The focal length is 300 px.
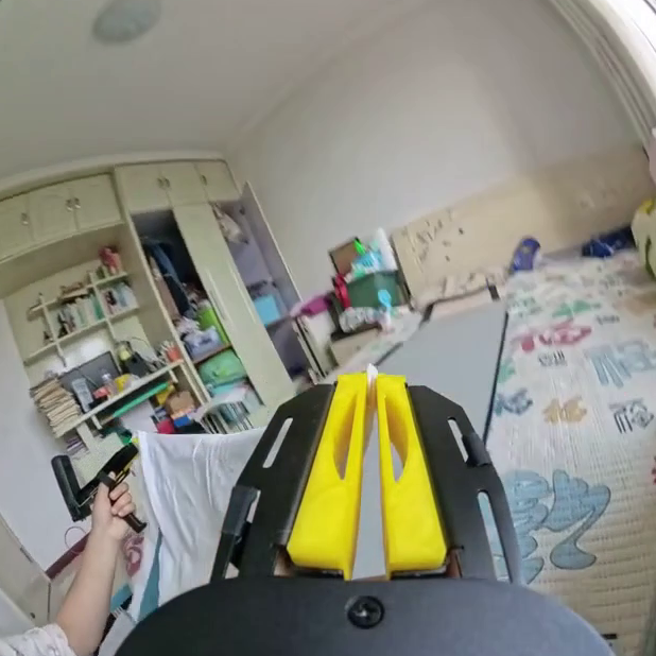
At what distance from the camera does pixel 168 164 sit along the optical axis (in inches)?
131.11

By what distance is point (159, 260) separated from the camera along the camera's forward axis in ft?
10.606

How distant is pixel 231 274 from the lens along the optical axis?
147.00 inches

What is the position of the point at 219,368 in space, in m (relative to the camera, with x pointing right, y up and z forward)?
(-1.260, -0.436, 3.344)

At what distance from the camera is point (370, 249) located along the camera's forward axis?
3097mm

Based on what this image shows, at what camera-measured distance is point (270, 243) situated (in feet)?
13.361

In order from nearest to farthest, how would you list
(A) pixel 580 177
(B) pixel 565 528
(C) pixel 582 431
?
(B) pixel 565 528, (C) pixel 582 431, (A) pixel 580 177

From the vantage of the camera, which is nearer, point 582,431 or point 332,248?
point 582,431

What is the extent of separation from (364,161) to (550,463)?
3358 millimetres

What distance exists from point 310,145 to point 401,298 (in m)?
2.135

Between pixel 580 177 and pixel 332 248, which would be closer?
pixel 580 177

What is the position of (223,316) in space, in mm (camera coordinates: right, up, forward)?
(-1235, 156, 3489)

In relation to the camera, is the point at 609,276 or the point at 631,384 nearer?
the point at 631,384

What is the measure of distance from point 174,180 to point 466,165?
3313mm

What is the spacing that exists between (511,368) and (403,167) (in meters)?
2.763

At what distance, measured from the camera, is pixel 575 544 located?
0.213 m

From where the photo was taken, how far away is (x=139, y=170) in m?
3.037

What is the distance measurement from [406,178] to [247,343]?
2559 millimetres

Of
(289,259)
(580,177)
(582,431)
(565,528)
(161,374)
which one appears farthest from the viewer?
(289,259)

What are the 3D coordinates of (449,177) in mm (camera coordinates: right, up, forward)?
(1117, 1493, 2610)

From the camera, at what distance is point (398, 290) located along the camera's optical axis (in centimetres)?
306.3

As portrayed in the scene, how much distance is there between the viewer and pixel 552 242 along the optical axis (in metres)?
2.161

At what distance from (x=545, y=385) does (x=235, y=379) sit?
3.306 meters
